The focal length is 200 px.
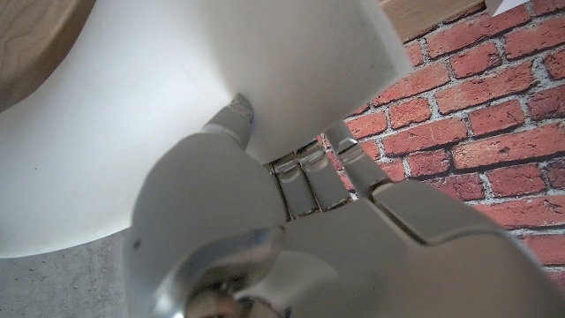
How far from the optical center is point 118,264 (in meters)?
0.83

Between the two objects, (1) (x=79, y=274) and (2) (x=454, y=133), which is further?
(1) (x=79, y=274)

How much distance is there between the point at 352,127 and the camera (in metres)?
0.59

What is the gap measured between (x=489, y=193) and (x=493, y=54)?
30.0 cm

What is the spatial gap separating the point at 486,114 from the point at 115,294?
4.372 ft

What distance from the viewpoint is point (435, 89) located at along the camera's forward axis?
50.6 cm

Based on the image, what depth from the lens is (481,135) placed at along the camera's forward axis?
0.46 m

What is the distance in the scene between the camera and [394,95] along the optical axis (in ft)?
1.79

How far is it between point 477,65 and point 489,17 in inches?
4.13

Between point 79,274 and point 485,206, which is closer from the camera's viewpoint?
point 485,206

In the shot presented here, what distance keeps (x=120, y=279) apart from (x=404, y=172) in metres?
1.12

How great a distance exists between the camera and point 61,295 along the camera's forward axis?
2.189 feet

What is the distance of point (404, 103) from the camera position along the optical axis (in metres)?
0.53

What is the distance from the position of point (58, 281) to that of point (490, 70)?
1.39 meters

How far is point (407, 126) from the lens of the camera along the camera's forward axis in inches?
20.87

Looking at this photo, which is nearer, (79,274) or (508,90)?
(508,90)

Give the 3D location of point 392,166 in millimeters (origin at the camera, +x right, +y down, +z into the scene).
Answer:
(314, 6, 537)

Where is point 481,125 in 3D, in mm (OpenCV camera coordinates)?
(479, -82, 460)

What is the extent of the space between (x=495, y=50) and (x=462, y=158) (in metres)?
0.24

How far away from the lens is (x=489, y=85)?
460 millimetres

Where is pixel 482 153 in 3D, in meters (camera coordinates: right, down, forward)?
(0.478, -0.023, 0.457)
